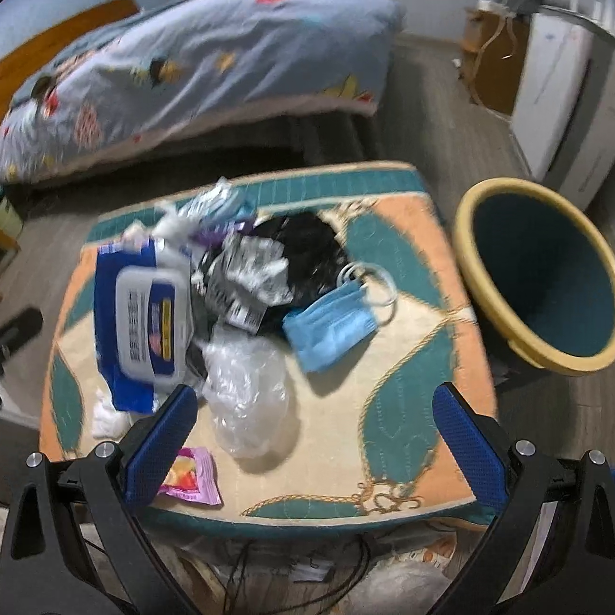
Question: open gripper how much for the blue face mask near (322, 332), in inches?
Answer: 1.8 inches

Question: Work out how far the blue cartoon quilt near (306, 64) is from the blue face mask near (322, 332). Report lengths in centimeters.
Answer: 38.5 centimeters

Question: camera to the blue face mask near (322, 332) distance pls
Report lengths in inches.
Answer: 8.7 inches

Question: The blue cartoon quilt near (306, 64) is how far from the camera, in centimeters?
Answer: 31.5 centimeters

